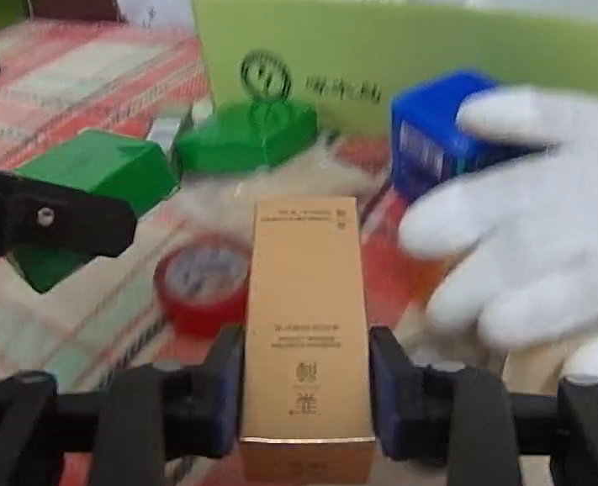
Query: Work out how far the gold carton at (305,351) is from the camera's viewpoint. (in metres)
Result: 0.134
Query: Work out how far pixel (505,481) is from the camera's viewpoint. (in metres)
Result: 0.067
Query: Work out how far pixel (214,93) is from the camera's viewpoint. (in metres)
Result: 0.398
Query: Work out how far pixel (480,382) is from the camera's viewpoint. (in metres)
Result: 0.094
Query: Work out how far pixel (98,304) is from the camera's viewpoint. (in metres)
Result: 0.278
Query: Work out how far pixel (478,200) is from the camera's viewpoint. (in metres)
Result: 0.230
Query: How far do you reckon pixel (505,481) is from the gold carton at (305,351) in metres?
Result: 0.071
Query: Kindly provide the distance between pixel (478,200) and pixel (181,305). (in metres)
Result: 0.124
